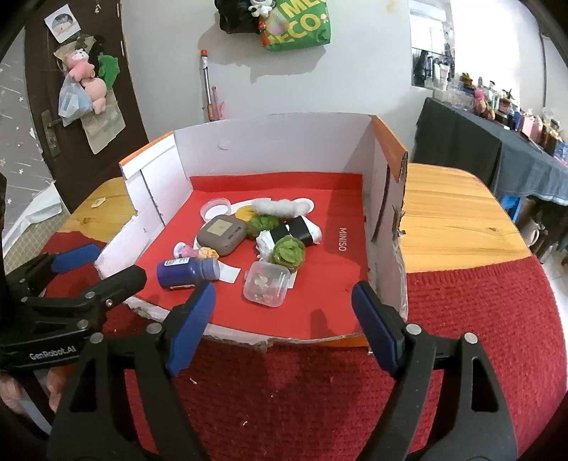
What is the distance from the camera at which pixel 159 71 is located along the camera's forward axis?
980 millimetres

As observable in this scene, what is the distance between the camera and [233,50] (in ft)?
2.93

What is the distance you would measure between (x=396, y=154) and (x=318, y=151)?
13.8 cm

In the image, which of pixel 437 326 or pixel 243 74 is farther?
pixel 243 74

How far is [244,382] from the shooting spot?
0.13 m

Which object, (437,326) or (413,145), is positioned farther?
(413,145)

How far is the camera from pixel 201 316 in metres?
0.09

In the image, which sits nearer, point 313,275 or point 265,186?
point 313,275

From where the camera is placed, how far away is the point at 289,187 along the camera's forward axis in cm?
29.5

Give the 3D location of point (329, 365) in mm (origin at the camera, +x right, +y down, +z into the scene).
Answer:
(34, 100, 132)

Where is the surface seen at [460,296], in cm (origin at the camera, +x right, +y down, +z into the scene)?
(16.7, 6.6, 14.7)

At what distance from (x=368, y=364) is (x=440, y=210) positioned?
0.767 feet

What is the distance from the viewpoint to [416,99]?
90.9 centimetres

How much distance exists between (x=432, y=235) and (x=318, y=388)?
20.8 cm

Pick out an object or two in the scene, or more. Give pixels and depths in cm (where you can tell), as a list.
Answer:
- grey case (222, 235): 22.0 cm
- cardboard box (284, 149): 26.7 cm
- purple bottle (188, 272): 17.7 cm
- wooden table (454, 220): 22.9 cm
- clear plastic container (266, 283)
- black-and-white sushi plush (295, 232)

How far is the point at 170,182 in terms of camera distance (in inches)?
11.16

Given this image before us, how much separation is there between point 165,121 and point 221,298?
1.52m

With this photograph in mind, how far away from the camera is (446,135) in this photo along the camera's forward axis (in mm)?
747
